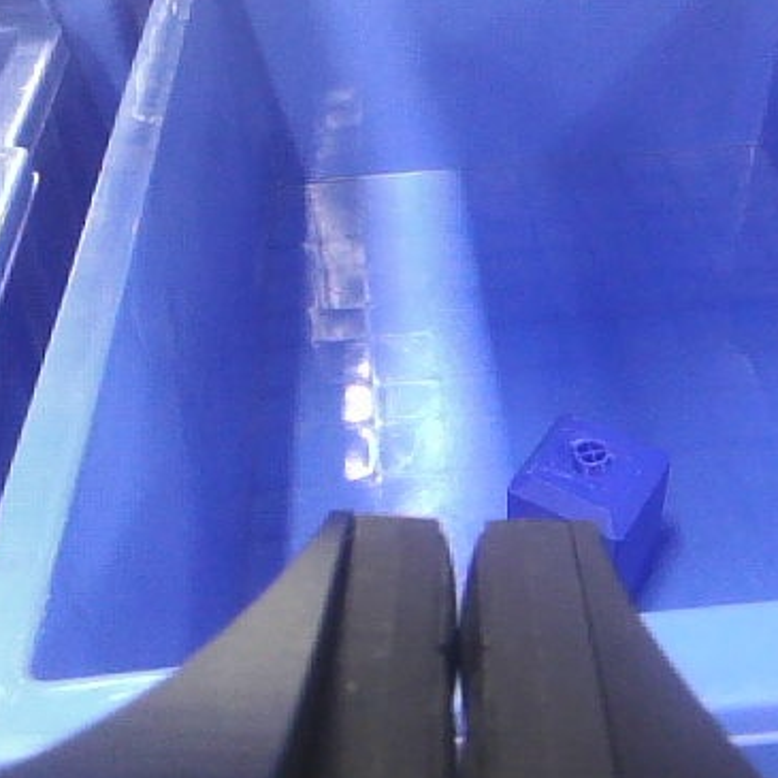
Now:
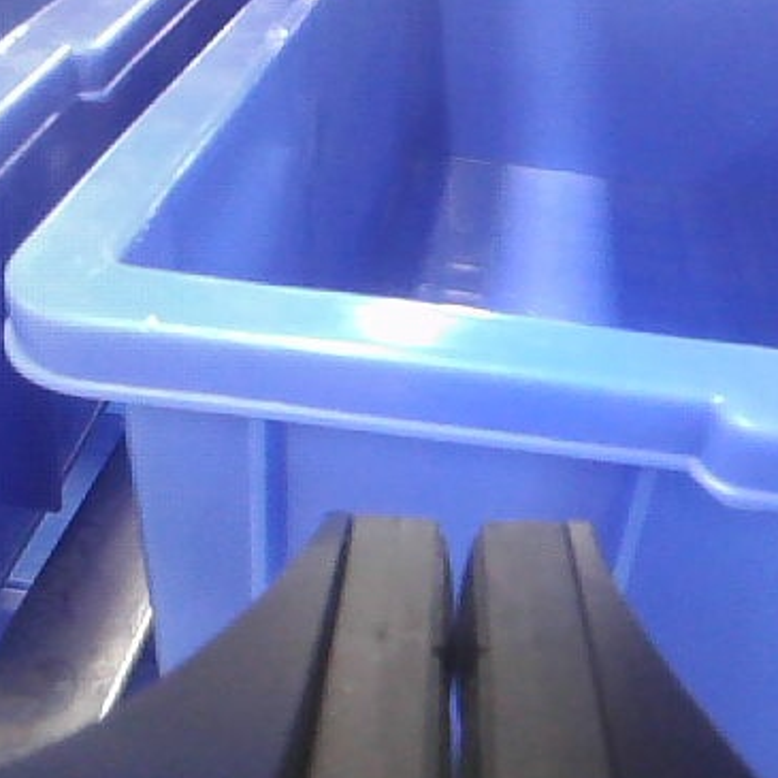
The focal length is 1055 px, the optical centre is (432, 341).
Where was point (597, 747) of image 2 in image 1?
on the gripper
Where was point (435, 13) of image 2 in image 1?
[259, 60]
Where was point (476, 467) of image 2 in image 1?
hidden
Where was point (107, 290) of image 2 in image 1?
[29, 718]
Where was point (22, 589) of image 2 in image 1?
out of view
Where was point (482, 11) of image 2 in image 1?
[303, 46]
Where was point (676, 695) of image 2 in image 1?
on the gripper
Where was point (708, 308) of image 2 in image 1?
[570, 301]
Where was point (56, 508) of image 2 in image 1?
hidden
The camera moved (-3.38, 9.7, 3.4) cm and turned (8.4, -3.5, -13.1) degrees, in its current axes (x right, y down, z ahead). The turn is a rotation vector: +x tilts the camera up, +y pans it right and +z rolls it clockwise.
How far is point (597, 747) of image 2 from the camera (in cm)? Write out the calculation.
Match in image 1: it moves with the camera, so can't triangulate
Depth by eye ~ 8.1 cm
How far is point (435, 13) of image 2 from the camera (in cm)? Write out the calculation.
Match in image 1: (259, 60)
Lens distortion: small
Corrected for the turn = (259, 60) rotated by (-8.4, 3.5, 13.1) degrees = (377, 197)
Shift in y = 197 - 13 = 184 px
Pixels from centre = 197 - 341 = -144 px
Depth = (focal length * move down - pixels from centre * move ahead) / shift = (1055 * 9.7 - (-144) * 3.4) / 184 = (10233.5 - (-489.6)) / 184 = 10723.1 / 184 = 58.3 cm
